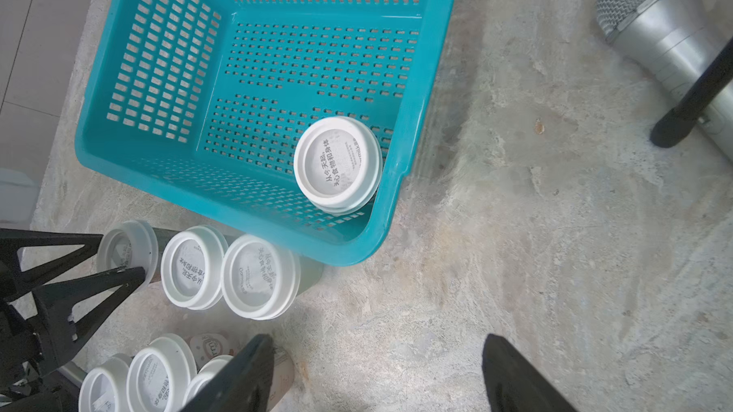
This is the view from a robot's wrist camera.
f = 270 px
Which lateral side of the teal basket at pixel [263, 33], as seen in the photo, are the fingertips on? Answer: Right
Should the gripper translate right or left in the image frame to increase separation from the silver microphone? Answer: Left
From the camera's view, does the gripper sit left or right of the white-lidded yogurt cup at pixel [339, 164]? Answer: Right
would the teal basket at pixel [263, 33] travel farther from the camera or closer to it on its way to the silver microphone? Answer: Closer
